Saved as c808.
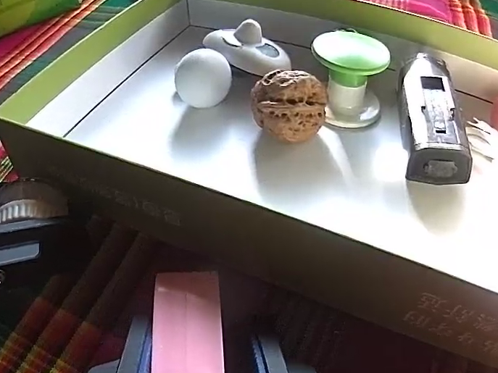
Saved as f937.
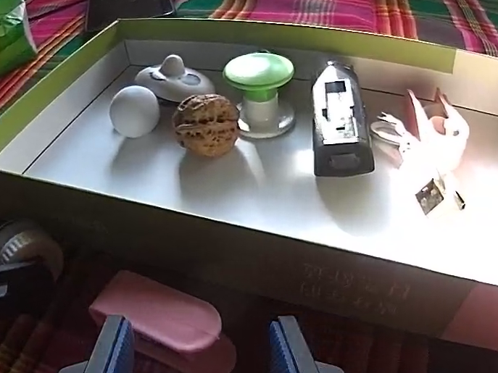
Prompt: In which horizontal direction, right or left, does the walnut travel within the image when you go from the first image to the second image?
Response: left

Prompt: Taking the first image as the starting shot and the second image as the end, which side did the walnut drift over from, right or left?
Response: right

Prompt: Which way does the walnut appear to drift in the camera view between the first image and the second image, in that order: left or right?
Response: left

